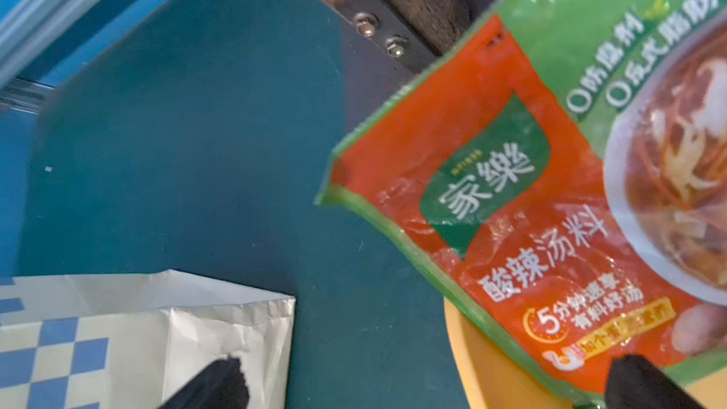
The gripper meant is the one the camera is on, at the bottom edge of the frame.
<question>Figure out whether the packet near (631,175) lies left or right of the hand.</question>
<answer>The packet near (631,175)? right.</answer>
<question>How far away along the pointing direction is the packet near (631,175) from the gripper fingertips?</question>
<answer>3.2 cm.</answer>
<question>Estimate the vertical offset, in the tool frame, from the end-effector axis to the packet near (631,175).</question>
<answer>You'd move 3.7 cm up.</answer>
